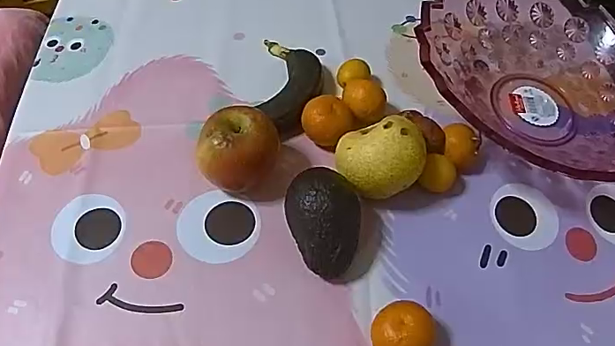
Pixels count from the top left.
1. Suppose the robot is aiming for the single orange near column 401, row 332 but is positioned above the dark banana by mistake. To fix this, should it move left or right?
Right
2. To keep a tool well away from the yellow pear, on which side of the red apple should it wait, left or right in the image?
Left
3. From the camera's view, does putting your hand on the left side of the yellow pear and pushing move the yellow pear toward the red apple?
No
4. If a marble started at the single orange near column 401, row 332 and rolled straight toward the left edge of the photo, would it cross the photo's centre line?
Yes
